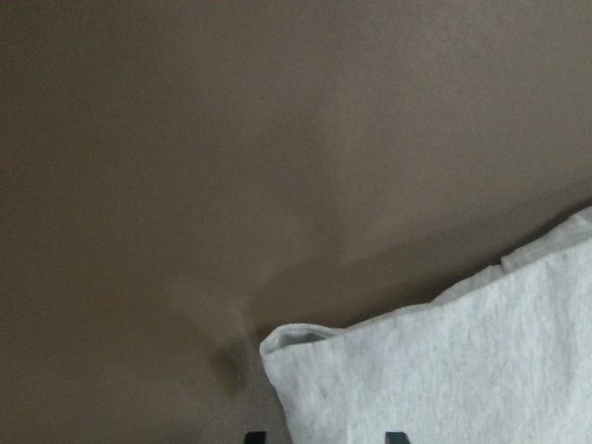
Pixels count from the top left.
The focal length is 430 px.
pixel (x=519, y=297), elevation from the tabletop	1.7 cm
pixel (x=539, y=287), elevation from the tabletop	1.6 cm
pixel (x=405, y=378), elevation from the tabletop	1.6 cm
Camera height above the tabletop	15.2 cm
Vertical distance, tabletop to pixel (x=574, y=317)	1.6 cm
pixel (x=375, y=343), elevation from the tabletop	1.8 cm
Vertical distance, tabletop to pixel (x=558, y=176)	0.0 cm
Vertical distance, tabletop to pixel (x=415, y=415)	1.6 cm
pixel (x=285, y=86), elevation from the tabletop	0.0 cm
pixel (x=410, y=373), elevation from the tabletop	1.6 cm
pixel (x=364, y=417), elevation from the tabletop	1.6 cm
